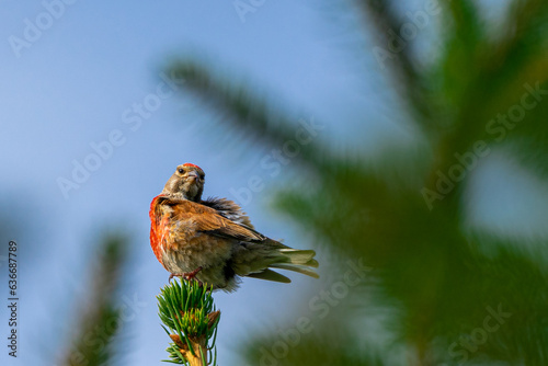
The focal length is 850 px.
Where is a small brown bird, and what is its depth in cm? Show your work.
Pixel: (214, 238)
Edges: (150, 205), (317, 277)
Size in pixels = sqrt((317 - 150)**2 + (277 - 205)**2) = 182 px
True size ~ 12.0 cm
Distance from the camera = focal length * true size / size in pixels = 850 * 12.0 / 182 = 56.0 cm
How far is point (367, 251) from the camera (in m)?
0.278
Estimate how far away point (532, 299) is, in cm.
27.2
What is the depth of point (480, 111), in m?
0.278
